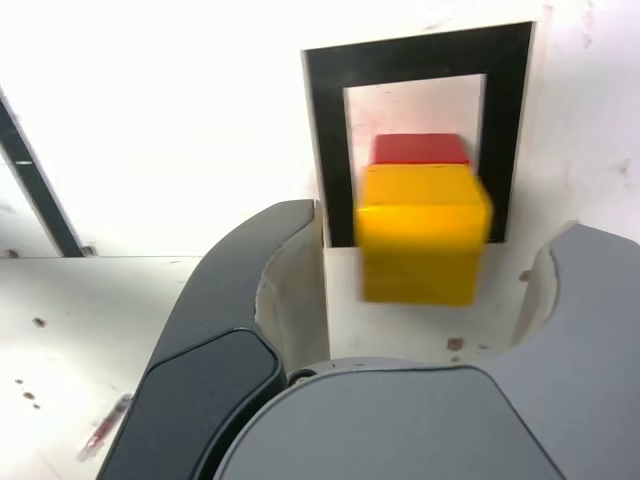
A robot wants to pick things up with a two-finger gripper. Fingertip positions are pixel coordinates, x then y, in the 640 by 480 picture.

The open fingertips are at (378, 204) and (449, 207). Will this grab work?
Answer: No

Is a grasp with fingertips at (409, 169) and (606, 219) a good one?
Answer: No

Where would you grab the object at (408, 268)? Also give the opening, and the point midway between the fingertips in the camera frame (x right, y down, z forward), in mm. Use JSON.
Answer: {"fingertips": [[334, 218], [495, 218]], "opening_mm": 61, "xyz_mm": [37, -9, 152]}

